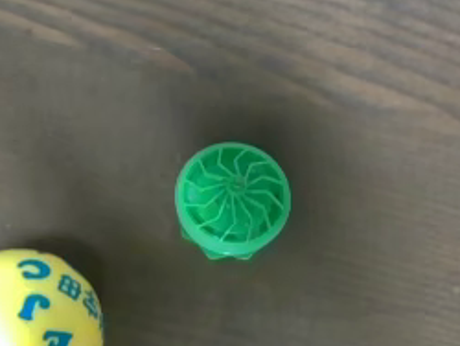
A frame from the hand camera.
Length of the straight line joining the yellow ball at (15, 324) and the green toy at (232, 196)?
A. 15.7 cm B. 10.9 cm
B. 10.9 cm
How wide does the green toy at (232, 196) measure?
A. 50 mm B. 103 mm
A. 50 mm
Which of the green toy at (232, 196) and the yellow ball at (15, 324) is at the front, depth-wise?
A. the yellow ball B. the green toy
A. the yellow ball
